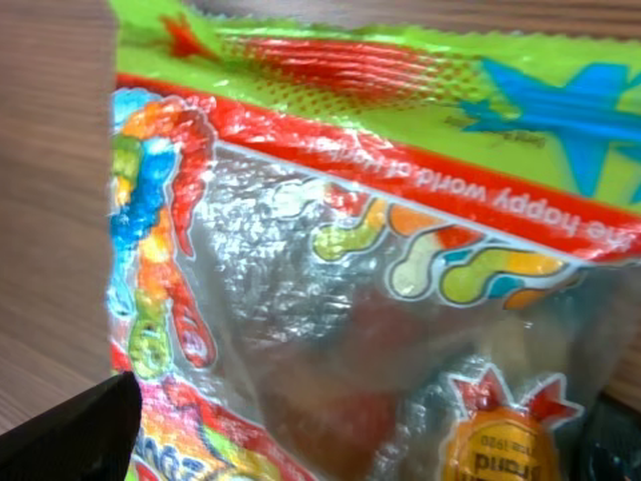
Q1. Compare the depth of the spot at (433, 452) and the spot at (136, 130); which is closer to the camera?
A1. spot at (433, 452)

Q2. How far is the spot at (166, 186) from me, looking through this camera? Answer in millimeters.
A2. 106

Q3. depth check: the spot at (592, 416) vs the spot at (211, 350), which is farther
A3. spot at (211, 350)

Q4. Distance, the spot at (211, 350) to the spot at (433, 452)? Answer in millimeters.
A4. 56

Q5. What's the range from the camera to the spot at (405, 360)? Answer in millimeters.
A5. 88

Q6. Let me know the depth of the spot at (321, 461). Answer in millimeters.
A6. 100

